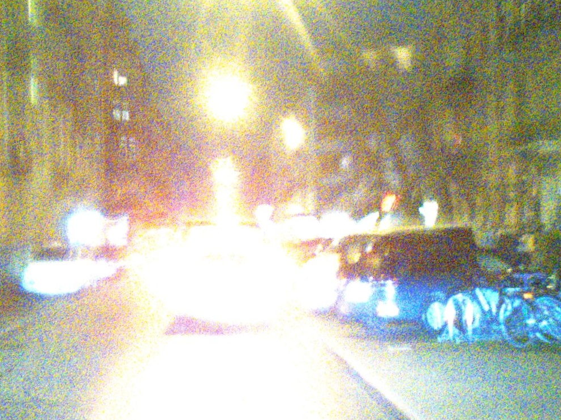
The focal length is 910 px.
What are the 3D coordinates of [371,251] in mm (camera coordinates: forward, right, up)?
(15149, 1499, -655)

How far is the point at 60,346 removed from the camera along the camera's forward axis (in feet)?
44.5

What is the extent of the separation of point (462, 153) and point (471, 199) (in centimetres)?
218

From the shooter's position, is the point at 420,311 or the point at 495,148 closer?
the point at 420,311

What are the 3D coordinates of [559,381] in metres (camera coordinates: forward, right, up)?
(9.80, 2.96, -1.75)

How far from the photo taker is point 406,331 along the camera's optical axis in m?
14.9

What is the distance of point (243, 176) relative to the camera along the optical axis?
50944 millimetres

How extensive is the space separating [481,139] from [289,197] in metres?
12.3

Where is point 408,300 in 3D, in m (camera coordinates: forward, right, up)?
(14.60, 2.04, -1.37)

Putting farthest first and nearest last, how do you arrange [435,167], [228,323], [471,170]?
[471,170] > [435,167] > [228,323]

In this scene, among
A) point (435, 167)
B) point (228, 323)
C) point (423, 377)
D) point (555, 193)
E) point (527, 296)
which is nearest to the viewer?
point (423, 377)

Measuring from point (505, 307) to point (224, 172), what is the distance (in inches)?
1504

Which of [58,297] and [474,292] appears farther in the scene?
[58,297]

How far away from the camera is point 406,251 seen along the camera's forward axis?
14.9 m

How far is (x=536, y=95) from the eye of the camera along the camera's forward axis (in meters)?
35.0

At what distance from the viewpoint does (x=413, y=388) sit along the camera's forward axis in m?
9.81

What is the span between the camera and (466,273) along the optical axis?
1397 centimetres

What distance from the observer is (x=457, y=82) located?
43381 mm

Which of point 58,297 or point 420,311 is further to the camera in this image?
point 58,297

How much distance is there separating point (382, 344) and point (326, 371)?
3.43 m

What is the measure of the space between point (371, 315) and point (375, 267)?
0.76 metres

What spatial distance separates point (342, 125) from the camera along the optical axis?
262ft

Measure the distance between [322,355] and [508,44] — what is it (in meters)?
29.0
